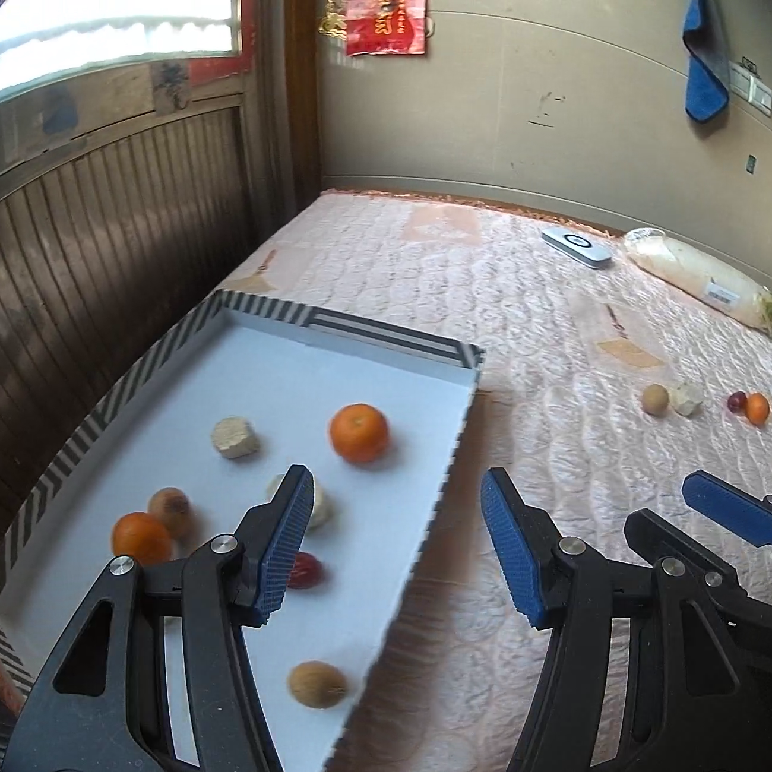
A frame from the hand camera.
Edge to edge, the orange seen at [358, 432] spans 0.033 m.
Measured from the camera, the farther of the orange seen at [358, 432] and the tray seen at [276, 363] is the tray.
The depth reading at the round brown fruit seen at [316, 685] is 0.110 m.
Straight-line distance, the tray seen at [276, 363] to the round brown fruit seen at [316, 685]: 0.217 m.
